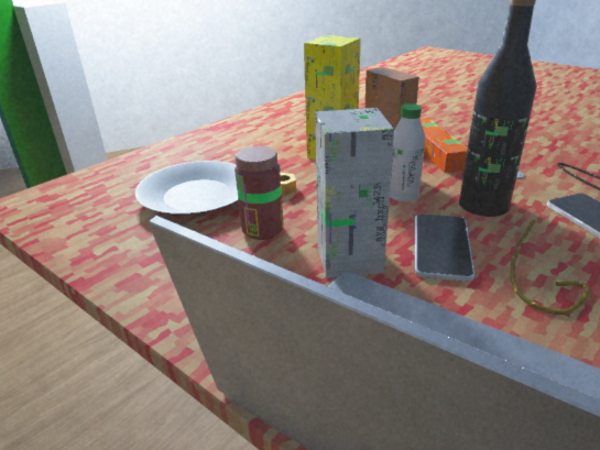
I need the actual distance from the bottle at pixel x=407, y=154 to the box at pixel x=352, y=189, not the on-screen one.
22.0 centimetres.
Report the point-to-point distance between the spot at pixel x=200, y=327 and the spot at pixel x=270, y=269.
13.7 centimetres.
From the camera, how far is the bottle at pixel x=407, y=154?
73.3 centimetres.
Is the box at pixel x=352, y=189 less than 80 centimetres out from the lens? Answer yes or no.
Yes.
the camera and the spot at pixel x=270, y=269 more than 20 centimetres apart? Answer yes or no.
Yes.
Of the spot at pixel x=453, y=363 and the spot at pixel x=298, y=317, which is a longer way from the camera?
The spot at pixel x=298, y=317.
Please identify which of the spot at pixel x=444, y=221 and the spot at pixel x=200, y=327 is nearest the camera.
The spot at pixel x=200, y=327.
